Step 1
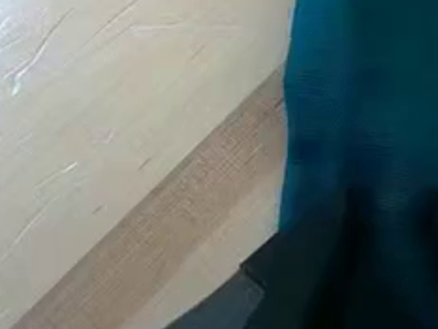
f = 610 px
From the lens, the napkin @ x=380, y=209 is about eleven centimetres away.
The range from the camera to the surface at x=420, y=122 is eleven centimetres.
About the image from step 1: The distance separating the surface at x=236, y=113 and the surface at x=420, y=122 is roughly four centimetres.
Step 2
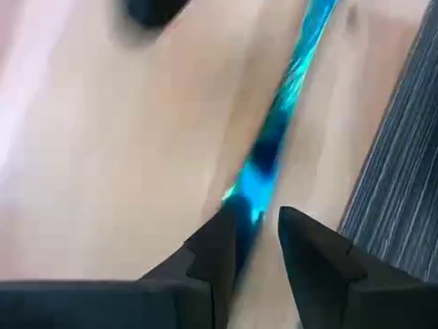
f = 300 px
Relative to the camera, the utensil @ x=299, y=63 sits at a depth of fifteen centimetres.
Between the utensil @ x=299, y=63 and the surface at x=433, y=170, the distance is eight centimetres.
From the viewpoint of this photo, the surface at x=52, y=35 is fifteen centimetres away.
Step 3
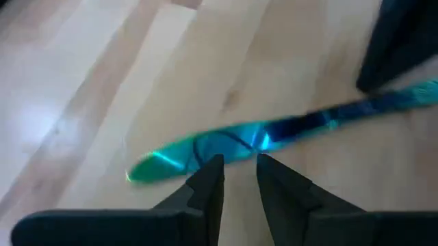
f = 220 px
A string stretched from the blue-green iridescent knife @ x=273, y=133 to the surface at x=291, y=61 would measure five centimetres.
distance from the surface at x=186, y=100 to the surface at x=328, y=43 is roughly ten centimetres
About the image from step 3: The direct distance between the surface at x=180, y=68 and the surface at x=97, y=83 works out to six centimetres.
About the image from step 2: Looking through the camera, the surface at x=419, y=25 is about fifteen centimetres away.
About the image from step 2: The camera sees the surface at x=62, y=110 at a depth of fourteen centimetres.
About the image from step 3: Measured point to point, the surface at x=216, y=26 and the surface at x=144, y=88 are seven centimetres apart.
